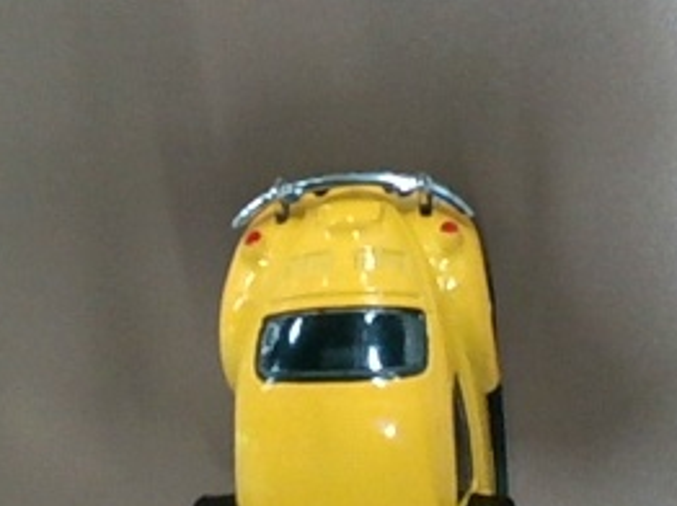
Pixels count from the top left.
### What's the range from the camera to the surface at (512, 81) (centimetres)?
16 cm

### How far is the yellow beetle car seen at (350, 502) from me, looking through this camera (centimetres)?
15 cm

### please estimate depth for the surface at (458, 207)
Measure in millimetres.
168 mm

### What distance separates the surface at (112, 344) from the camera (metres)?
0.19 m

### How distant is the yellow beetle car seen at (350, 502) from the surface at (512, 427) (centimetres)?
4 cm

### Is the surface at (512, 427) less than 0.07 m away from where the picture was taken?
No

